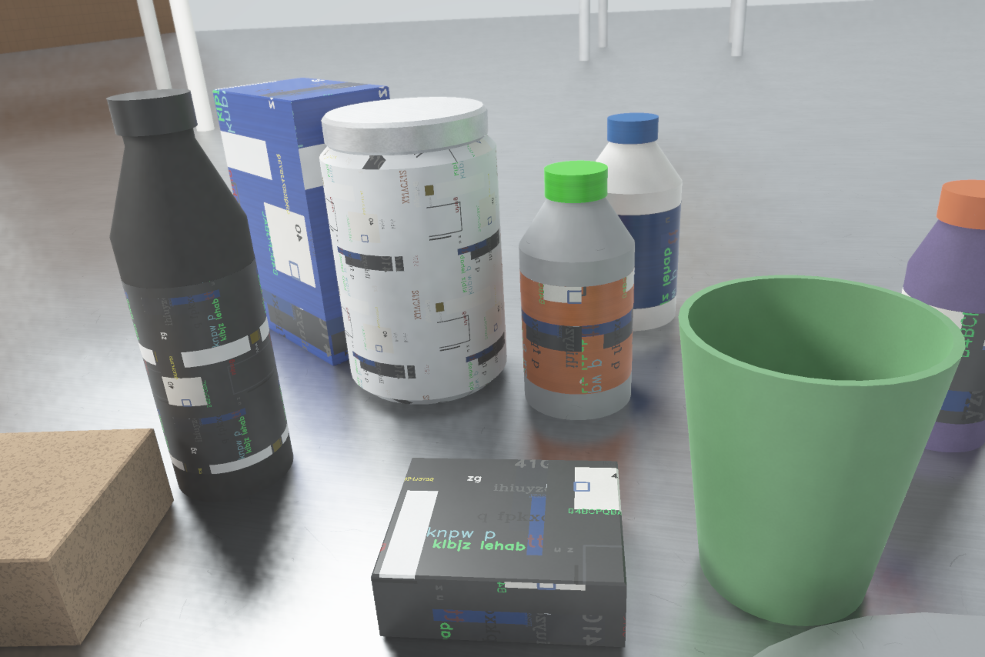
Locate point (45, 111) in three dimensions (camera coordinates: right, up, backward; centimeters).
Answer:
(-95.4, 46.4, -161.7)

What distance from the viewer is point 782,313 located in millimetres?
280

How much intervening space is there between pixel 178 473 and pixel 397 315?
12.3 cm

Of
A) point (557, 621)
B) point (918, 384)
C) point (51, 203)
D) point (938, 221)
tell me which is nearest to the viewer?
point (918, 384)

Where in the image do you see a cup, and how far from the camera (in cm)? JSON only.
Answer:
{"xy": [803, 441], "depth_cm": 21.7}

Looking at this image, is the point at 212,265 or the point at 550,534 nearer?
the point at 550,534

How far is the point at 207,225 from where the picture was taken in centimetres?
29.4

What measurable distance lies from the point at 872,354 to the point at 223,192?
252mm

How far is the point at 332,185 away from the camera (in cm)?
36.8

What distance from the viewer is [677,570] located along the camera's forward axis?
0.930 feet

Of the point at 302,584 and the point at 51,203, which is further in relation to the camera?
the point at 51,203

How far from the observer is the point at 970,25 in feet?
7.603

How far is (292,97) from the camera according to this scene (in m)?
0.400

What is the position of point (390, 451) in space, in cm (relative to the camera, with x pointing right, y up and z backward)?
(-4.9, -6.0, -36.6)

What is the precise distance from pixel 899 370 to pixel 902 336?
1.2 centimetres

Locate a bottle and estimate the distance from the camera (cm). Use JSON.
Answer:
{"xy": [195, 303], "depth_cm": 29.9}

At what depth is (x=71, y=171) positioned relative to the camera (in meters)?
1.017

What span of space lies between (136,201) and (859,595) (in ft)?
0.969

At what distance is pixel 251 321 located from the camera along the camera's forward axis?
319mm
